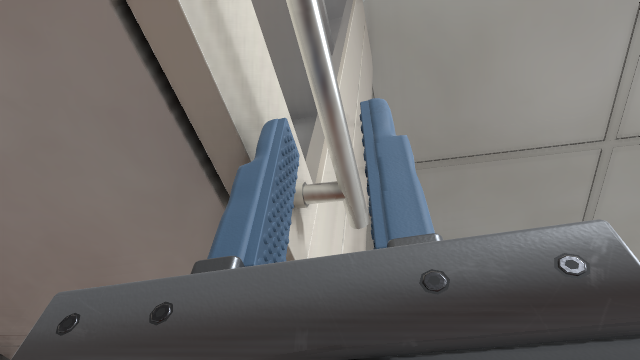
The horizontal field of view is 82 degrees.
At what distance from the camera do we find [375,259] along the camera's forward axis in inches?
2.66

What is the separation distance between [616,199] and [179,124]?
4.359 feet

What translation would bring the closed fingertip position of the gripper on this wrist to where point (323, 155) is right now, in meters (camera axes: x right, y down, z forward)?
(-0.001, 0.001, 0.147)

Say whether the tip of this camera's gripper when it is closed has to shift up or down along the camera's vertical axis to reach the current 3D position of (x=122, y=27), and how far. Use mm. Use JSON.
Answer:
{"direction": "up", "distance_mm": 31}

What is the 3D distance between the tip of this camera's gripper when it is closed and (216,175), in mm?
58

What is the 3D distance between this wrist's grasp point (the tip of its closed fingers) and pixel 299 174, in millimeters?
74

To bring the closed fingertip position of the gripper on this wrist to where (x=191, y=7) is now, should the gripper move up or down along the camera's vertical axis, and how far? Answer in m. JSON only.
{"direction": "up", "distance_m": 0.038}

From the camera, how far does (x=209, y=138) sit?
0.153 m

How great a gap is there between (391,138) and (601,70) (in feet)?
3.313

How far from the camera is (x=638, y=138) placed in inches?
37.76

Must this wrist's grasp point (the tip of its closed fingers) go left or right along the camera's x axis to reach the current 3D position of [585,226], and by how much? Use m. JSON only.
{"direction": "right", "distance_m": 0.041}

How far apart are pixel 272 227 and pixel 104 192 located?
11.5cm

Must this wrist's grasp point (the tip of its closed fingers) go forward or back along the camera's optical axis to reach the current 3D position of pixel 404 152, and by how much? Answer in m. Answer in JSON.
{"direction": "back", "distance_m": 0.042}

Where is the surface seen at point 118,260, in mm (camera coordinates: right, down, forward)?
(-118, 47, 217)

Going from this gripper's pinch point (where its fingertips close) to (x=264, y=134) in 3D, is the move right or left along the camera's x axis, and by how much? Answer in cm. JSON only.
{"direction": "left", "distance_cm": 2.5}

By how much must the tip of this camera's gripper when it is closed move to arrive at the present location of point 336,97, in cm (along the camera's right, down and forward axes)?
(0.4, -1.6, 1.2)

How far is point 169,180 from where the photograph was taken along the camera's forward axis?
0.555ft

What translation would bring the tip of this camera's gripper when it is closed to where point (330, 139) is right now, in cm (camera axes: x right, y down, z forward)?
(0.2, 0.1, 2.5)

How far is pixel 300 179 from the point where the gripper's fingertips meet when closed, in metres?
0.075

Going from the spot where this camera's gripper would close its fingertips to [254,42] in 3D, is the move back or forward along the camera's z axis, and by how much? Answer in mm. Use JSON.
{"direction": "forward", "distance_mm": 24}
